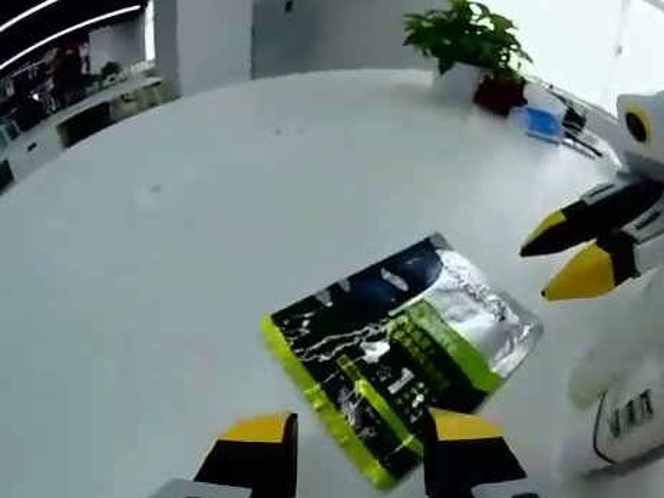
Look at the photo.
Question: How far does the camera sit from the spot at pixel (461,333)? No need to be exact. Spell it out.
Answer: Seventeen centimetres

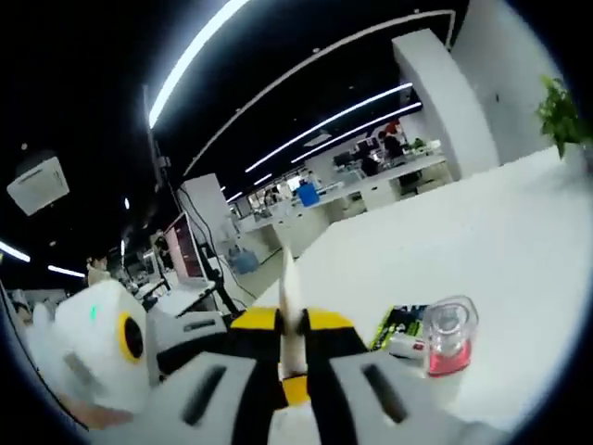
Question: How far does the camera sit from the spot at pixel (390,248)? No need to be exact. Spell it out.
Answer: Fifty-four centimetres

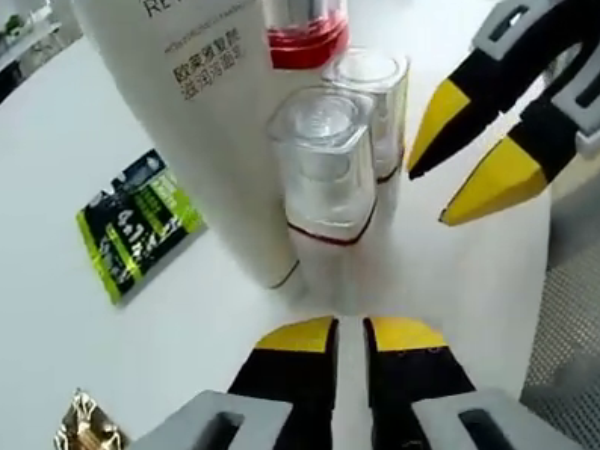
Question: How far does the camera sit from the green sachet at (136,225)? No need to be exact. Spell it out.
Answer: Twenty-three centimetres

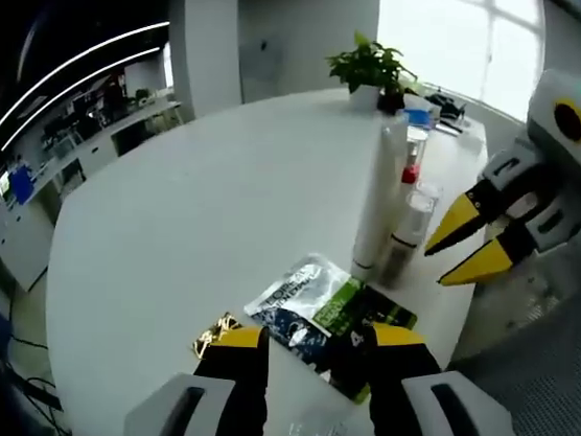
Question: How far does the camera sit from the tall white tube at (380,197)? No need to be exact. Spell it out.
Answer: Sixteen centimetres

